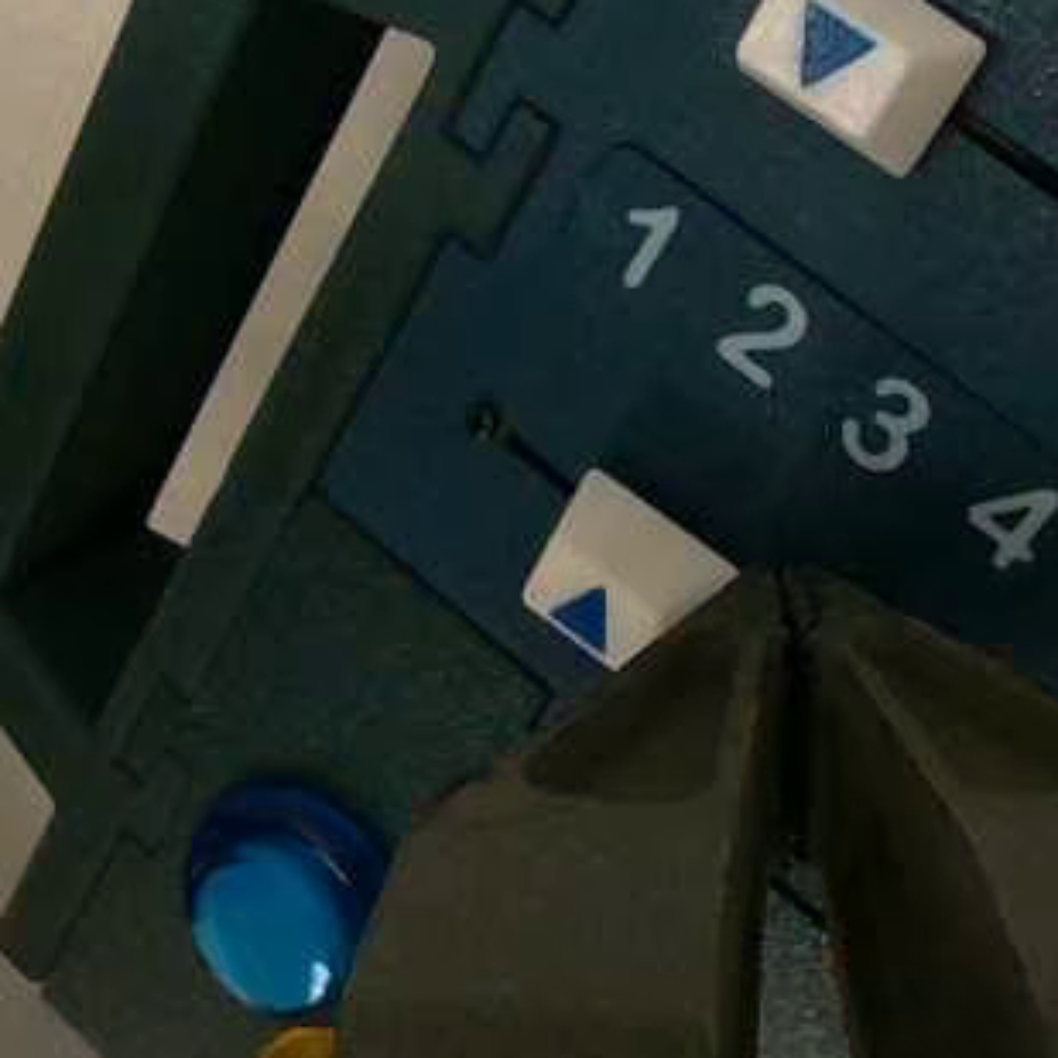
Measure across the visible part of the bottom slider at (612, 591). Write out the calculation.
Real span ~ 1.6 cm
Endpoints: (576, 643), (666, 518)
Span in the image = sqrt((666 - 576)**2 + (643 - 518)**2) = 154 px
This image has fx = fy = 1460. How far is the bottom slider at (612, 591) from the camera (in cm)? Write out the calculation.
Distance from the camera = focal length * real span / span in the image = 1460 * 1.6 / 154 = 15.2 cm
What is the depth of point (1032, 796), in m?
0.087
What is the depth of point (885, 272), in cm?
13.9
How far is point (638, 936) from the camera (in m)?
0.073
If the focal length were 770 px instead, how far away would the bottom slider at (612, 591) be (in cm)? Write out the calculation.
Distance from the camera = focal length * real span / span in the image = 770 * 1.6 / 154 = 8.0 cm
